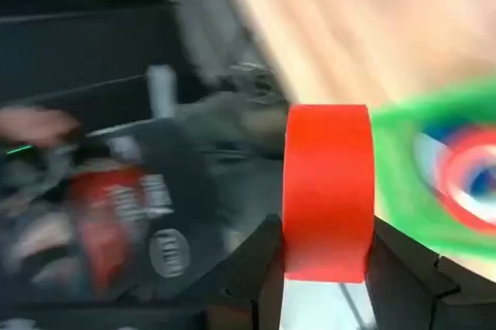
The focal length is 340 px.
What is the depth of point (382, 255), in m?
0.088
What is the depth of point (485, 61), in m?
0.237
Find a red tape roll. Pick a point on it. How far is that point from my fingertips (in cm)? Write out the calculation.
Where the fingertips would meet: at (329, 235), depth ≈ 10.9 cm
Red tape roll: at (329, 147), depth ≈ 9.2 cm
Forward = object depth − fingertip depth = 9.2 − 10.9 = -1.7 cm
Right of the fingertips ≈ -0.2 cm
Down from the fingertips ≈ -2.7 cm
Distance = √(forward² + right² + down²) = √((-1.7)² + (-0.2)² + (-2.7)²) = 3.2 cm
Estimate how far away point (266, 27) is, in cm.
42.4
